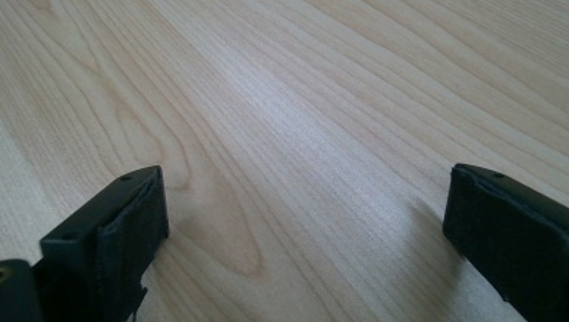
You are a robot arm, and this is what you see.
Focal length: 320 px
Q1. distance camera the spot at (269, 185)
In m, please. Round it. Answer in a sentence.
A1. The camera is separated from the spot at (269, 185) by 0.11 metres.

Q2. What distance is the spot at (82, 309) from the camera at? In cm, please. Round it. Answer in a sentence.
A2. The spot at (82, 309) sits 6 centimetres from the camera.

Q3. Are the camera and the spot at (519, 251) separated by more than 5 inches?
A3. No

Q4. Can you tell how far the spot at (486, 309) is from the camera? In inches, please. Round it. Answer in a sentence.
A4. The spot at (486, 309) is at a depth of 4 inches.

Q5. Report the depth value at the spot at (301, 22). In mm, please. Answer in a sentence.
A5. Seen from the camera, the spot at (301, 22) lies at a depth of 144 millimetres.

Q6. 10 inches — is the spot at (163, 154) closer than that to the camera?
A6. Yes

